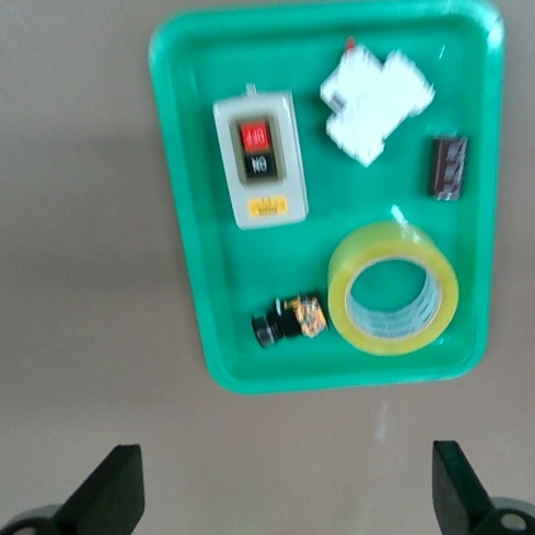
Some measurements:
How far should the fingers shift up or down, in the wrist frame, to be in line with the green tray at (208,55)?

up 20.8 cm

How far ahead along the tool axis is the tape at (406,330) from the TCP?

27.8 cm

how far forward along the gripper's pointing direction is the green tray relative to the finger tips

23.9 cm

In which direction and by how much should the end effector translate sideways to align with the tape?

right 8.7 cm

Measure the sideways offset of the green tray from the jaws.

left 7.8 cm

